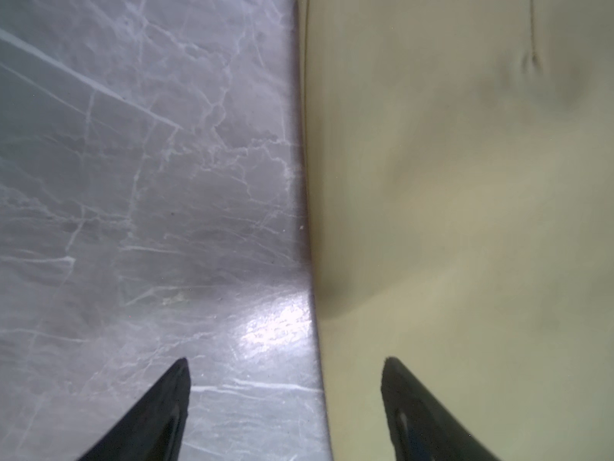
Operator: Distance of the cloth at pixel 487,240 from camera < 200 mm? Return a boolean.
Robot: true
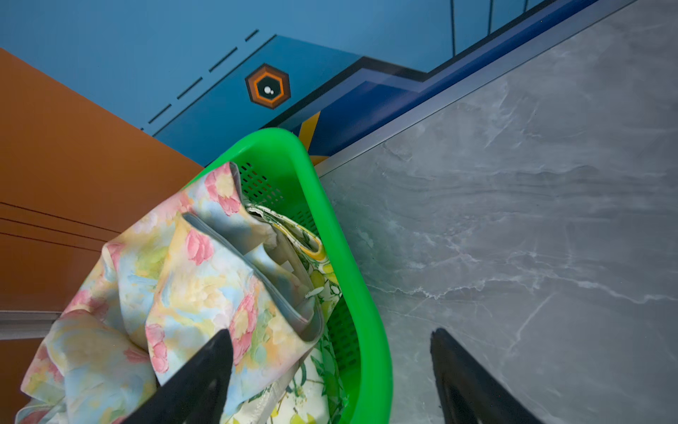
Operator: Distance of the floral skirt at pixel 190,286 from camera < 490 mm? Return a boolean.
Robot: true
